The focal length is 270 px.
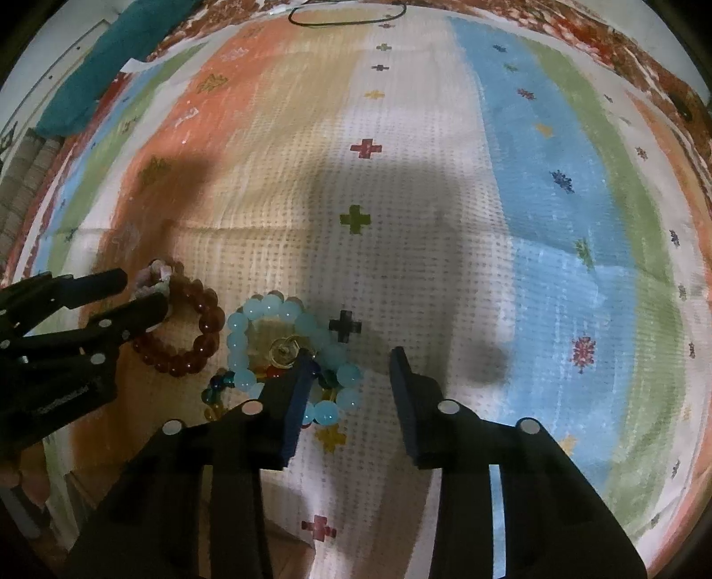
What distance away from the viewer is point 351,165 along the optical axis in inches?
6.07

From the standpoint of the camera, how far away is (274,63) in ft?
0.66

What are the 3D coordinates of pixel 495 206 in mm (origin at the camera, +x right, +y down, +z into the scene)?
(80, -48, 136)

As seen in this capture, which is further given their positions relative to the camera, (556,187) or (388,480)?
(556,187)

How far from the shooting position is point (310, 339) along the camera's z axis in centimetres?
13.1

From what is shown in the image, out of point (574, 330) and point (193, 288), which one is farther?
point (193, 288)

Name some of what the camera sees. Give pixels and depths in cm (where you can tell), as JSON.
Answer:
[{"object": "striped cloth", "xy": [445, 200], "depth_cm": 14.0}, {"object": "light blue bead bracelet", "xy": [266, 311]}]

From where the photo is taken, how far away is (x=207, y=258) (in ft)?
0.49

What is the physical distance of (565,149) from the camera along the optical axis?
14.7 centimetres

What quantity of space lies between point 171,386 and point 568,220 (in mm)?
266

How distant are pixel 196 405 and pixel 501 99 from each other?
0.32m

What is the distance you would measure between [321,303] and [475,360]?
0.263 feet

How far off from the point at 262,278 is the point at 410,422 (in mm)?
107

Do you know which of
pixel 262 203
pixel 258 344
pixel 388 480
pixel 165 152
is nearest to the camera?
pixel 388 480

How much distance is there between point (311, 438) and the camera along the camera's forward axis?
0.12 meters

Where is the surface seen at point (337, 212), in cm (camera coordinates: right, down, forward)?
(-0.9, -4.3, 14.6)

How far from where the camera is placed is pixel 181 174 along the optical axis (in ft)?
0.57

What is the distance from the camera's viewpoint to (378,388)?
122 millimetres
